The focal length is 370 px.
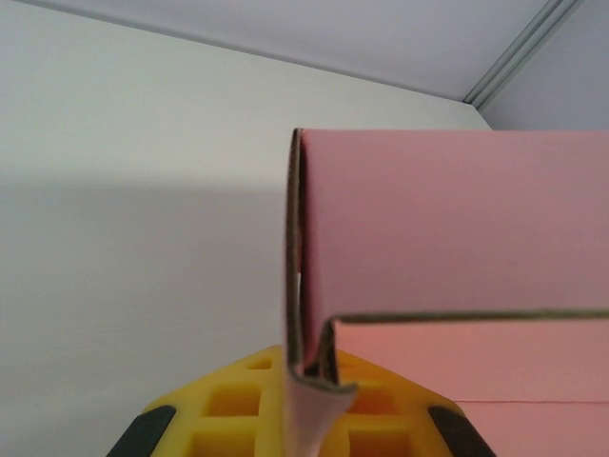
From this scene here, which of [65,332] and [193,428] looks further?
[65,332]

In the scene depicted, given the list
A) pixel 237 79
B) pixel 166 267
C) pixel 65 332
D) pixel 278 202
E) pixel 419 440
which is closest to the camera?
pixel 419 440

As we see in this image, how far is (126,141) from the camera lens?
13.03 inches

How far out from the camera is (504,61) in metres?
0.685

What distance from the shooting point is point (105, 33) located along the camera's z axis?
40.5 centimetres

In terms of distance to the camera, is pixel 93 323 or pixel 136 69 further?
pixel 136 69

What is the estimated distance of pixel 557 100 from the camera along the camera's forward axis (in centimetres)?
62.9

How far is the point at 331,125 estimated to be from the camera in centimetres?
48.7

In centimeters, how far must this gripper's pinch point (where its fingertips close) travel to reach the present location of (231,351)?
18.3

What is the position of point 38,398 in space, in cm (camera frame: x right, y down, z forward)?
(-14.4, 9.3, 20.3)

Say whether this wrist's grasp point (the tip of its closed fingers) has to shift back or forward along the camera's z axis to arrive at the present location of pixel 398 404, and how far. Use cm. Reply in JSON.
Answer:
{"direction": "back", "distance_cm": 2.8}

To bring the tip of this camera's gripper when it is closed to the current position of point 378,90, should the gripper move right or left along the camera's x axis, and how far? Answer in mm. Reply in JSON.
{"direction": "right", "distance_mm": 123}

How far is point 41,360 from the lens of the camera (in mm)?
213

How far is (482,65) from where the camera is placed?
68.9cm

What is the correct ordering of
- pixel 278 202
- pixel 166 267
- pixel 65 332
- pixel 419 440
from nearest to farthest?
pixel 419 440, pixel 65 332, pixel 166 267, pixel 278 202

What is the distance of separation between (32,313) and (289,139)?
11.77 inches

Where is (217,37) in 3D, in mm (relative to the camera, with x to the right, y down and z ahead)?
(-113, -257, 499)

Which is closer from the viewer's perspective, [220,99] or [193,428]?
[193,428]

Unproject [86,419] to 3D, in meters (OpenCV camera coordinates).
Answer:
(-0.120, 0.106, 0.206)

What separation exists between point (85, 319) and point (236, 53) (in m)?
0.387

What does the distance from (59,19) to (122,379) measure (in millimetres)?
380

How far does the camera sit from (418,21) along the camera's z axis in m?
0.569

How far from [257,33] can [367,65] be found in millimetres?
197

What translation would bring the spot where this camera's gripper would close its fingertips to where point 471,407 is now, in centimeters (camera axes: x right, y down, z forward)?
(6.2, 3.3, 4.6)

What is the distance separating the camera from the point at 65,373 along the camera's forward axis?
8.41 inches

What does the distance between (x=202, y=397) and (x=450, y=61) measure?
73.3cm

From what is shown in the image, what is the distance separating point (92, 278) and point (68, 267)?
0.018 m
